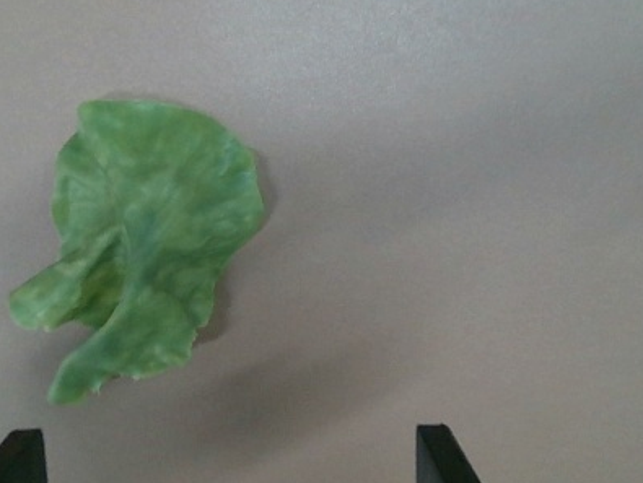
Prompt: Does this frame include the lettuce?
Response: yep

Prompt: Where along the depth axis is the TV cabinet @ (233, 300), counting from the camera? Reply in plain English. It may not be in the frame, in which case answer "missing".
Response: missing

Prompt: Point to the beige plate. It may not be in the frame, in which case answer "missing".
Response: missing

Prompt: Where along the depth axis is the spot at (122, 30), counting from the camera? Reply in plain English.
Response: Approximately 0.249 meters.

